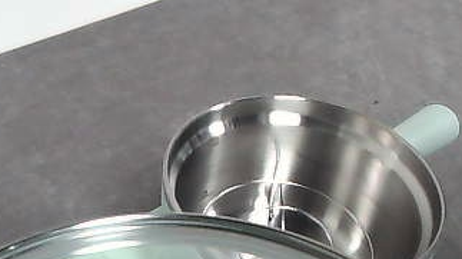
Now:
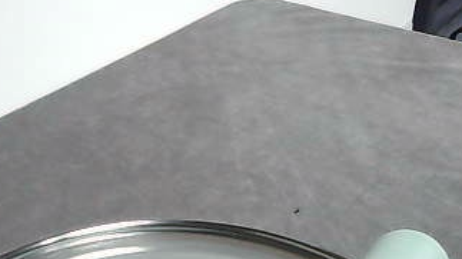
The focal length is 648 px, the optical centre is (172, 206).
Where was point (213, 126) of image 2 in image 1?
[326, 32]
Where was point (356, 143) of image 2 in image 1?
[432, 63]
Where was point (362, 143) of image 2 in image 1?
[437, 64]
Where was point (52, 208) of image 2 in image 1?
[202, 69]
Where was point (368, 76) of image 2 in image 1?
[457, 13]
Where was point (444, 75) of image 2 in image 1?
out of view
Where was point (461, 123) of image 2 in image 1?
out of view
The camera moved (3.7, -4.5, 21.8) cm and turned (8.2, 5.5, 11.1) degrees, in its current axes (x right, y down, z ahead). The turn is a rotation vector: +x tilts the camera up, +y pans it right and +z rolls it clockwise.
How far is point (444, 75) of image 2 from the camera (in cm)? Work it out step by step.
Same point in image 1: out of view, so can't triangulate
Depth: about 65.1 cm
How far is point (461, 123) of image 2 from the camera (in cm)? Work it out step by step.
Same point in image 1: out of view, so can't triangulate
Depth: about 57.5 cm
